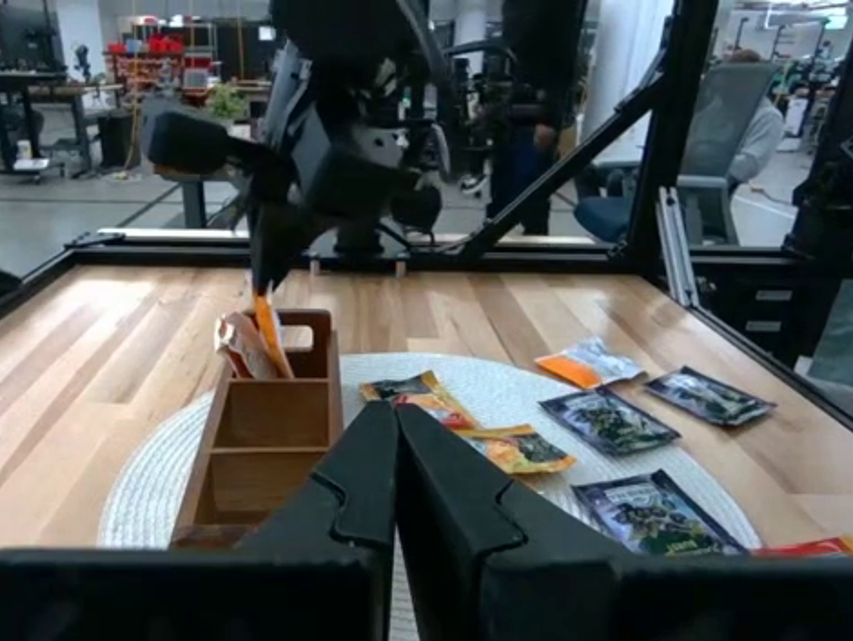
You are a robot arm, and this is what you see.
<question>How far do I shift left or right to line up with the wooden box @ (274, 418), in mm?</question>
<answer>59 to the left</answer>
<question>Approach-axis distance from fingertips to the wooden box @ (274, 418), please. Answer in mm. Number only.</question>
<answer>242</answer>
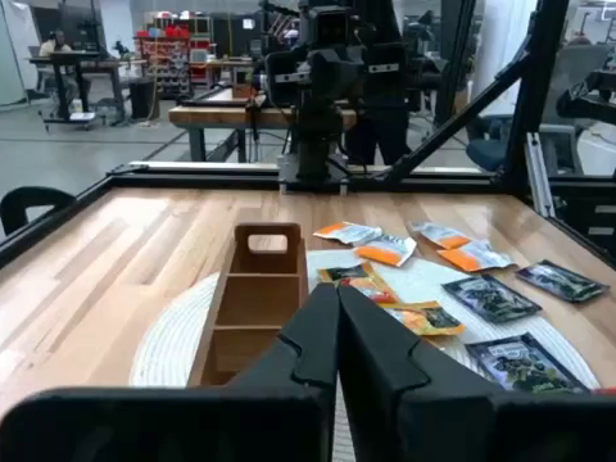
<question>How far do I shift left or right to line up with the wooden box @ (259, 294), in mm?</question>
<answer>52 to the left</answer>
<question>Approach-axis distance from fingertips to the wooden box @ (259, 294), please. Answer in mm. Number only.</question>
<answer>242</answer>
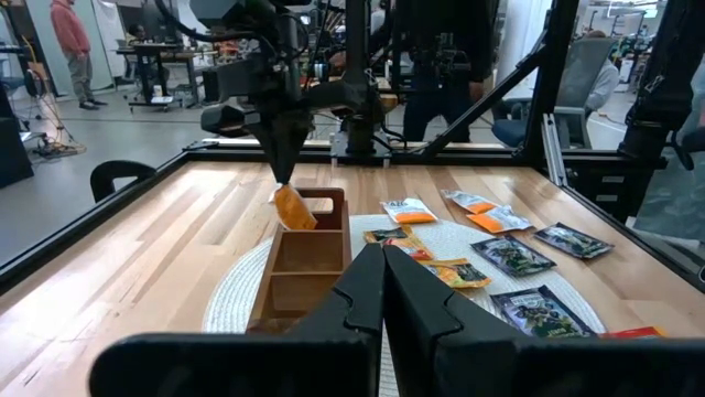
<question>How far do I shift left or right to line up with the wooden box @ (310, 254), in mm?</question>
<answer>59 to the left</answer>
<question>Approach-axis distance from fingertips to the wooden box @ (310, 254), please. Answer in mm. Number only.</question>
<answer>242</answer>
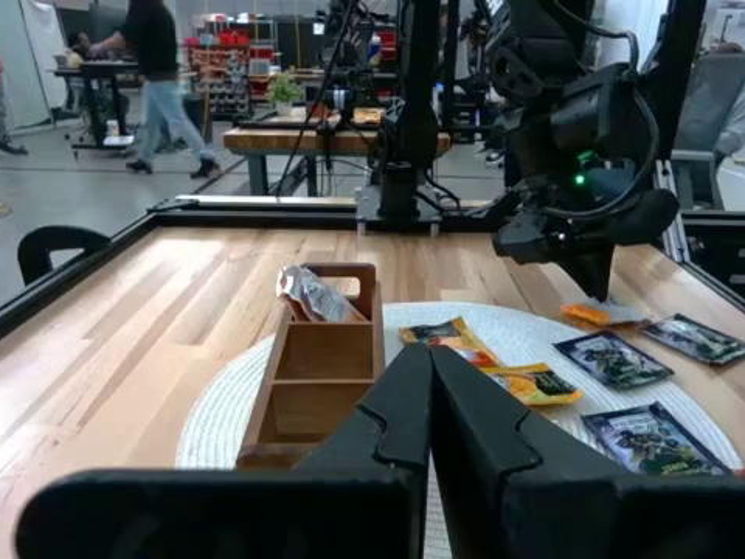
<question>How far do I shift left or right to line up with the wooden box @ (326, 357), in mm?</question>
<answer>59 to the left</answer>
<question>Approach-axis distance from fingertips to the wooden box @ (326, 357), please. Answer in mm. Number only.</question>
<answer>242</answer>
